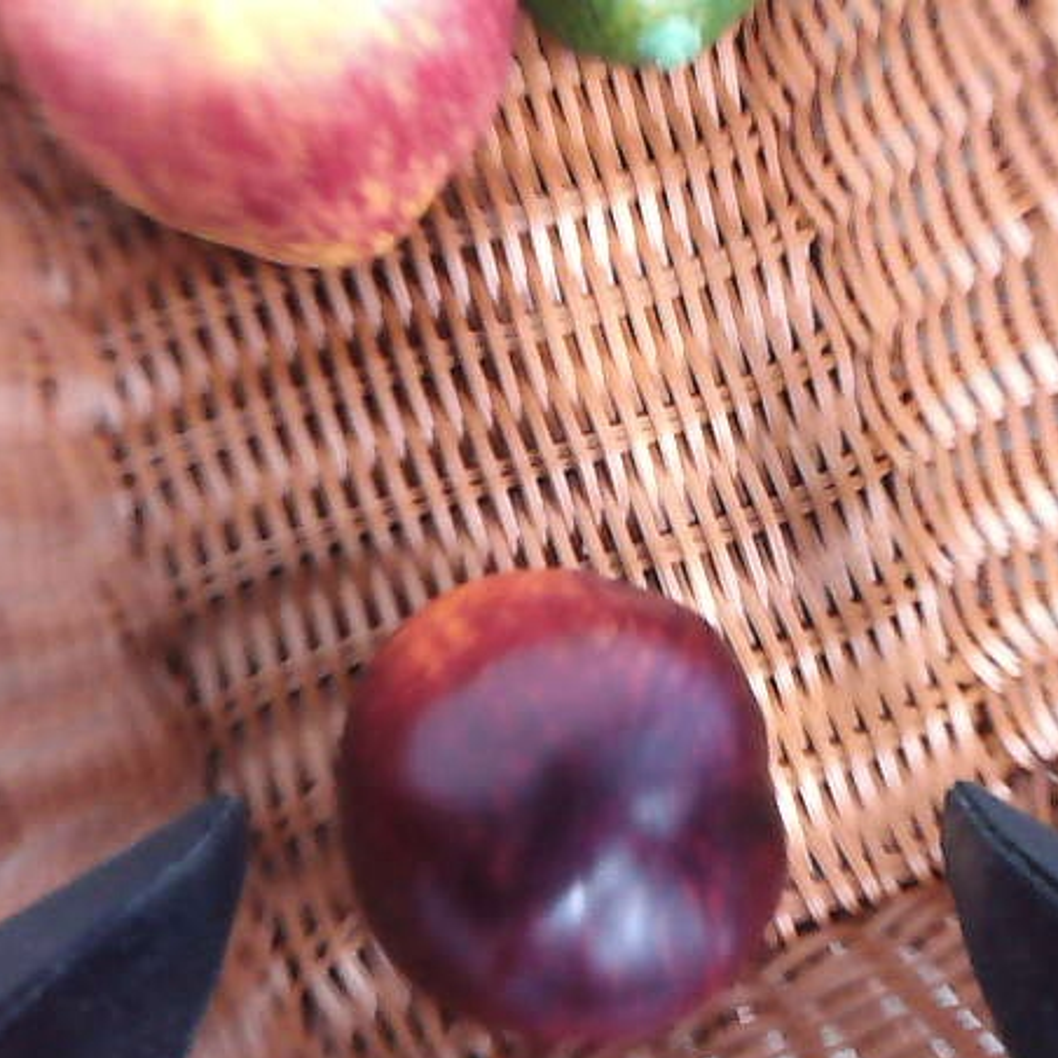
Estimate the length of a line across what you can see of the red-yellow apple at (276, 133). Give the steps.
Actual size ≈ 5.8 cm
Opposite edges: (59, 133), (485, 133)
Apparent size = 485 - 59 = 426 px
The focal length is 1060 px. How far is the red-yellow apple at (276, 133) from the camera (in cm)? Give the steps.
Depth = focal length * actual size / apparent size = 1060 * 5.8 / 426 = 14.4 cm
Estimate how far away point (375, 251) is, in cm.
16.8
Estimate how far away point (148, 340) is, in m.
0.18
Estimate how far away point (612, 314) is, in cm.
19.2
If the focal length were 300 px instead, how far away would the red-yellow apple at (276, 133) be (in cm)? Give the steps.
Depth = focal length * actual size / apparent size = 300 * 5.8 / 426 = 4.1 cm
